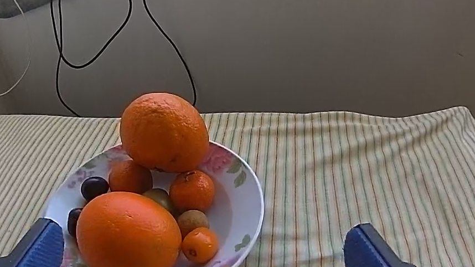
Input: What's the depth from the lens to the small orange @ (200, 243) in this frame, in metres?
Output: 0.222 m.
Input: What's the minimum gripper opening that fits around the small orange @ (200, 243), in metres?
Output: 0.025 m.
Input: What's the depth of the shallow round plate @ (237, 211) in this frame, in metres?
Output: 0.257 m.
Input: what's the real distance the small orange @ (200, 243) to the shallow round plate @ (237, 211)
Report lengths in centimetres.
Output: 4.7 cm.
